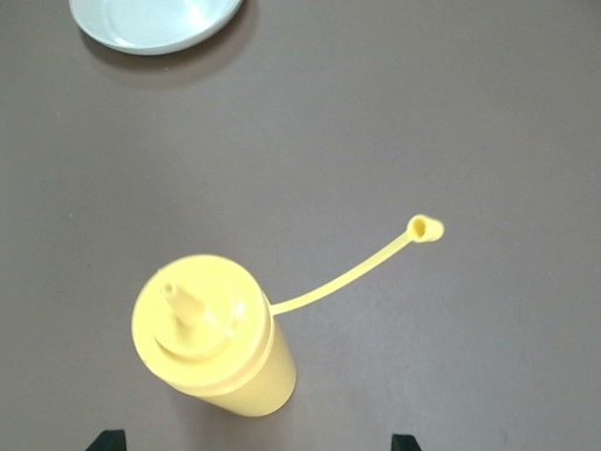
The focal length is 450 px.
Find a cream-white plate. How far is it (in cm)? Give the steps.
Pixel: (130, 26)
Endpoints: (80, 27), (221, 27)
Size in pixels = 221 - 80 = 141 px
Physical size: about 15.4 cm
Depth = focal length * physical size / size in pixels = 450 * 15.4 / 141 = 49.1 cm
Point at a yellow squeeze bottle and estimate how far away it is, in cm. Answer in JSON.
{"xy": [208, 336], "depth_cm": 18.4}
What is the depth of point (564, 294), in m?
0.35
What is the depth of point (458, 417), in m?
0.33
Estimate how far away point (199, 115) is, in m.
0.45
